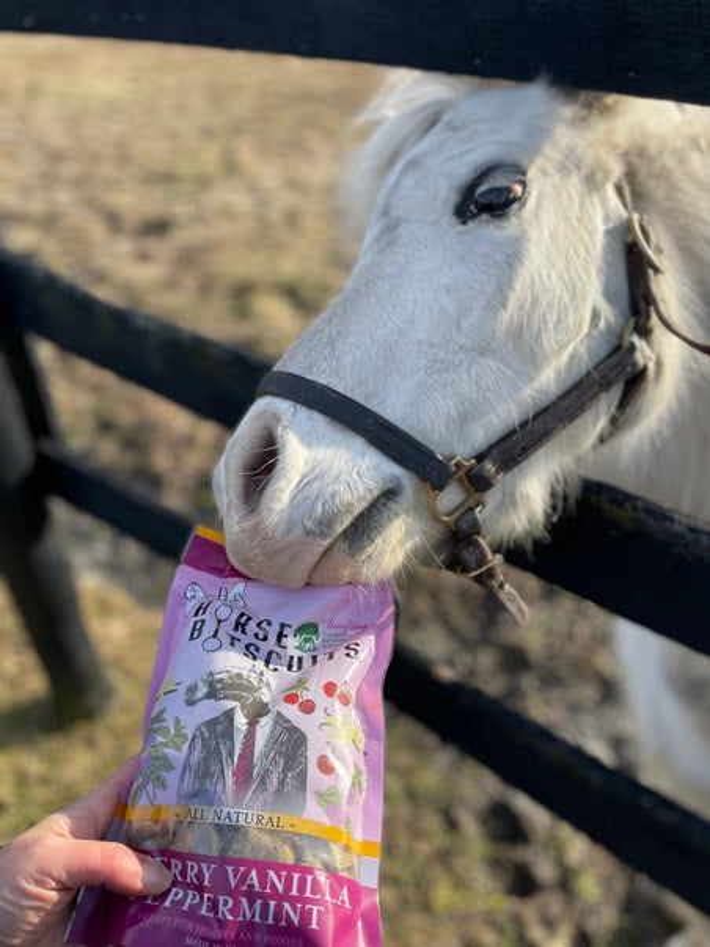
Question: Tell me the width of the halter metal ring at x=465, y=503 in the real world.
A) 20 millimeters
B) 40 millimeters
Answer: B

